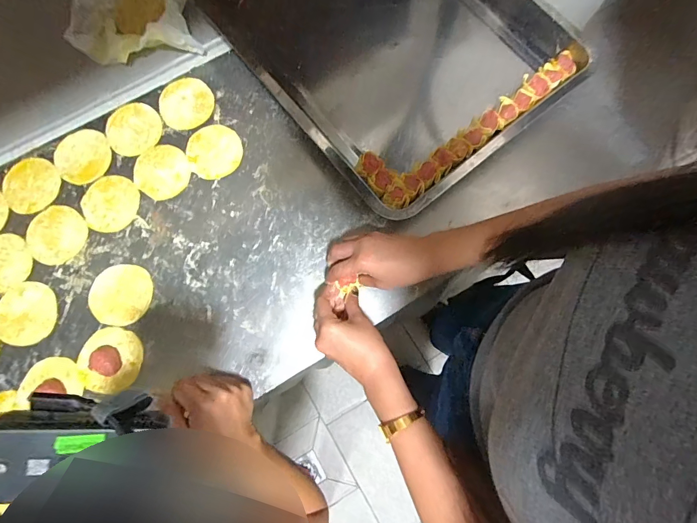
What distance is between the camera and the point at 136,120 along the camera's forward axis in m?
0.567

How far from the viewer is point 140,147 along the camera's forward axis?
0.557 metres

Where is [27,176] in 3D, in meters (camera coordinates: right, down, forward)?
(-0.468, -0.125, 0.546)

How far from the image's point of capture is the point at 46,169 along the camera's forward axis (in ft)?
1.796

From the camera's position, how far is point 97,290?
514mm

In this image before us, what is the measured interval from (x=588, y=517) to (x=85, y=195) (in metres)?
0.648

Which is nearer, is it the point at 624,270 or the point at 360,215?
the point at 624,270

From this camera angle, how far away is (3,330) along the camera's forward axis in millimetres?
498

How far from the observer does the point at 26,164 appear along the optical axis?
548 millimetres

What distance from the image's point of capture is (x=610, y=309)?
7.43 inches

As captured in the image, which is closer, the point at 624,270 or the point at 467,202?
the point at 624,270

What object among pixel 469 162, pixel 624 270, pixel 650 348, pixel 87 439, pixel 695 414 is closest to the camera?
pixel 695 414

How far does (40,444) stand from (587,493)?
293 mm

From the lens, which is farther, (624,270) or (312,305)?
(312,305)

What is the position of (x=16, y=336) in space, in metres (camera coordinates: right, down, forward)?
(-0.442, 0.100, 0.498)

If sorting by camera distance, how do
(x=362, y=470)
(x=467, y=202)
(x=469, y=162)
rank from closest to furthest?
(x=469, y=162)
(x=467, y=202)
(x=362, y=470)

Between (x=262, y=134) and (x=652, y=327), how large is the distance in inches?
20.52

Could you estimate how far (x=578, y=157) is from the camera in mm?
548

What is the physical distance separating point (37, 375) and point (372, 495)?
1.027 m

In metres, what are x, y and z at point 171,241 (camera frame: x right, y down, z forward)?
(-0.249, -0.028, 0.527)

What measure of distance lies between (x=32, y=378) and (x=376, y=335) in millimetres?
446

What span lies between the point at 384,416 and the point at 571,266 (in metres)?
0.245

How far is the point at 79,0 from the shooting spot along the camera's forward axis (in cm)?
58.1
